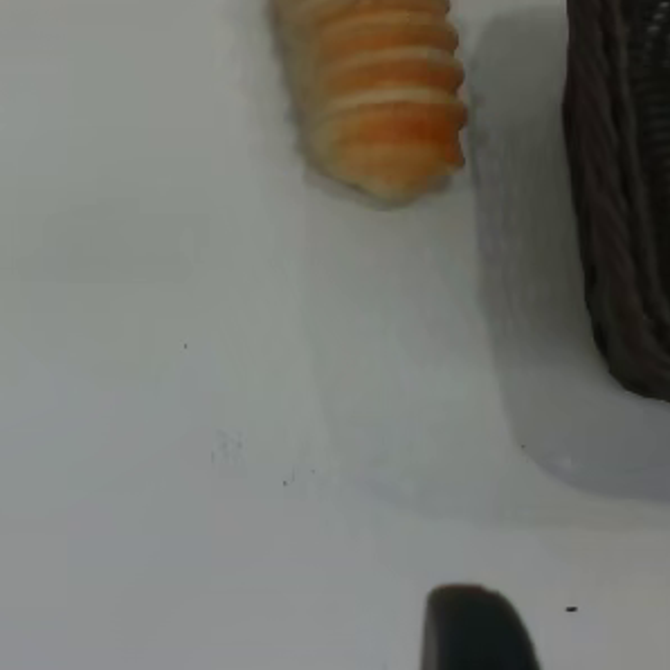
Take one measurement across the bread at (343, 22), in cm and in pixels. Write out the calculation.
True span ≈ 6.3 cm
Edge pixels: (282, 35), (449, 0)
Span in the image = √((449 - 282)² + (35 - 0)²) = 171 px
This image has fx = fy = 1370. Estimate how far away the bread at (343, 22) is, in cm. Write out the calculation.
Distance = focal length × true span / span in the image = 1370 × 6.3 / 171 = 50.5 cm
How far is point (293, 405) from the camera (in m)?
0.490
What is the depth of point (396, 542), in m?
0.477
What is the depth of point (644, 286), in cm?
41.2
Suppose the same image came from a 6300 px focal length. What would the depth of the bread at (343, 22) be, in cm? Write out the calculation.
Distance = focal length × true span / span in the image = 6300 × 6.3 / 171 = 232.1 cm
